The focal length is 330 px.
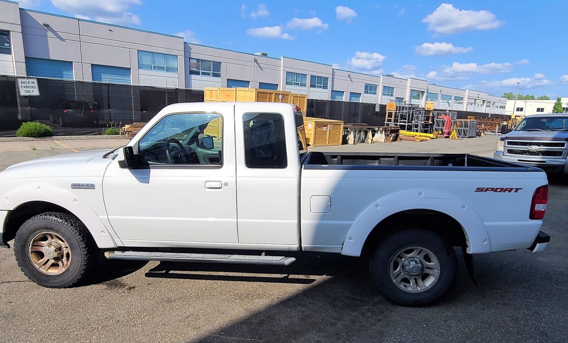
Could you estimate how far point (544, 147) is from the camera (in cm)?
873

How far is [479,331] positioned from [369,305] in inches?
37.0

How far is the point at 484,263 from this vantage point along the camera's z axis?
14.0ft

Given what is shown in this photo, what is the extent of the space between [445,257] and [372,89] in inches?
2292

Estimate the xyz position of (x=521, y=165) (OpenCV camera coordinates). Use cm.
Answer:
(239, -6, 329)

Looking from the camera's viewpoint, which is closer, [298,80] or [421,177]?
[421,177]

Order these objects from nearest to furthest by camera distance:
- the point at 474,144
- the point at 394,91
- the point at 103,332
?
the point at 103,332
the point at 474,144
the point at 394,91

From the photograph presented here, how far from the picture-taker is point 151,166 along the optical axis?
10.7 ft

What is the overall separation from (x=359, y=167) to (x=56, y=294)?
128 inches

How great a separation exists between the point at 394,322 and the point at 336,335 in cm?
58

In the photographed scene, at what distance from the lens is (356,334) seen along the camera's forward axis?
112 inches

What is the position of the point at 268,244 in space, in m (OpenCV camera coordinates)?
(-0.15, 0.71, 3.27)

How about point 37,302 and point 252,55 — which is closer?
point 37,302

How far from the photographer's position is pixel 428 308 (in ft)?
10.6

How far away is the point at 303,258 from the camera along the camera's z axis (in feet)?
14.3

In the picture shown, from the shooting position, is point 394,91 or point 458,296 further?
point 394,91

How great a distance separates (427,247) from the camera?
3.10 meters

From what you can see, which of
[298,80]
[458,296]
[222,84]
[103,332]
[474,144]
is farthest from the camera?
[298,80]

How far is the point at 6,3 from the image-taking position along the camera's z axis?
25817 mm

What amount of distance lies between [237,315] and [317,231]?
106 centimetres

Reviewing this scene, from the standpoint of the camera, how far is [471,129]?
28.5 meters

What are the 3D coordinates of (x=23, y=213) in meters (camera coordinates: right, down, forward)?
(-2.72, 0.44, 3.55)

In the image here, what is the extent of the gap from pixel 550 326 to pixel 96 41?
3568cm
